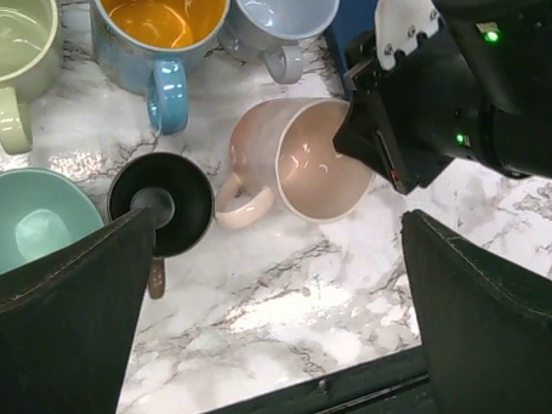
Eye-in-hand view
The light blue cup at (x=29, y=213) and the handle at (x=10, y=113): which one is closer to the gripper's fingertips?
handle
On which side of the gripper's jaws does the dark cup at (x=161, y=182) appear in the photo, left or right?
left
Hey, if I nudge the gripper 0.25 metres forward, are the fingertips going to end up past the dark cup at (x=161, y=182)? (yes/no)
yes
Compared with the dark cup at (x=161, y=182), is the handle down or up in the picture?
up
